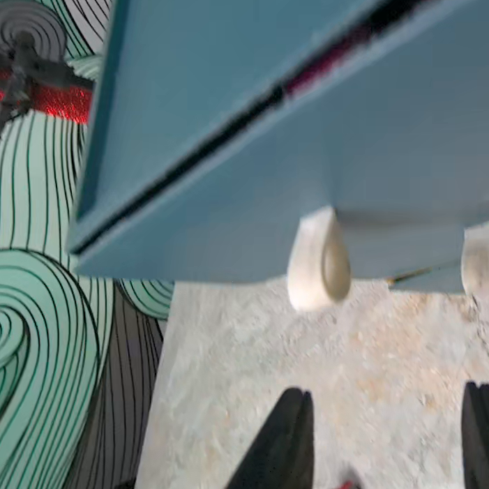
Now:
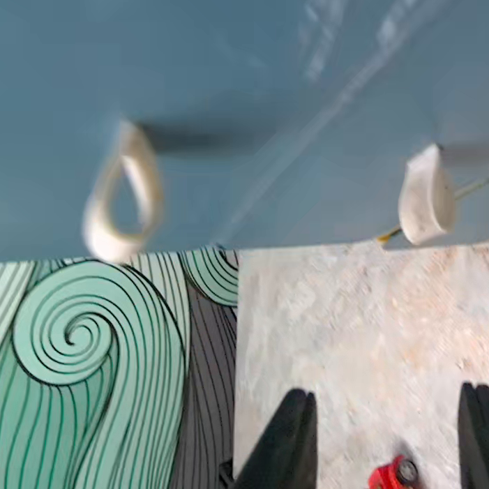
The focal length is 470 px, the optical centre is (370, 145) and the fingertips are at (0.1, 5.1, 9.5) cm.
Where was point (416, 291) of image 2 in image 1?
[385, 329]
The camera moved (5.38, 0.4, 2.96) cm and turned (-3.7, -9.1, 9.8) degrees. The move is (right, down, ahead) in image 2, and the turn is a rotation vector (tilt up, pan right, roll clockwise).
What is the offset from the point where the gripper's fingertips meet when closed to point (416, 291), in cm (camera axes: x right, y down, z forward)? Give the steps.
In image 1: (385, 329)
Lens distortion: small
Corrected for the turn = (385, 329) rotated by (3.7, 9.1, -9.8) degrees = (488, 287)
Parallax in x = 488 - 416 = 72 px
Pixels from centre = 488 - 370 = 118 px
Depth = (focal length · move right - pixels from centre · move ahead) / parallax = (470 · 5.38 - 118 · 2.96) / 72 = (2528.6 - 349.28) / 72 = 2179.32 / 72 = 30.3 cm
Right of the camera ≈ 2.9 cm
Down from the camera ≈ 8.8 cm
Offset = (right, down, depth) - fingertips = (2.9, 8.8, 30.3) - (0.1, 5.1, 9.5) = (2.8, 3.7, 20.8) cm
If I closed now, would that point be between the fingertips? no
